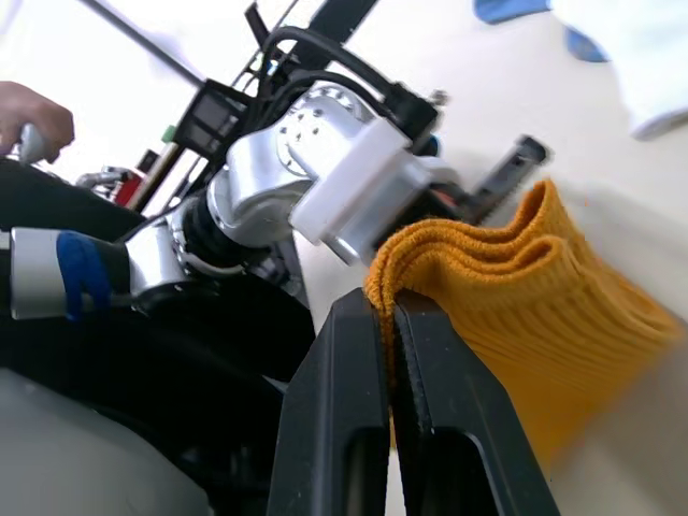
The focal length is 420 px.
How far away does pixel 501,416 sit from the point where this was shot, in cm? 6.0 centimetres
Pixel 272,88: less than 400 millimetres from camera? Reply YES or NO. YES
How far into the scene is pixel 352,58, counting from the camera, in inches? 6.2 inches
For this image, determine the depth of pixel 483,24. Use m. 0.361 metres
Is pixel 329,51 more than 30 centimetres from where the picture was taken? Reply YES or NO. NO
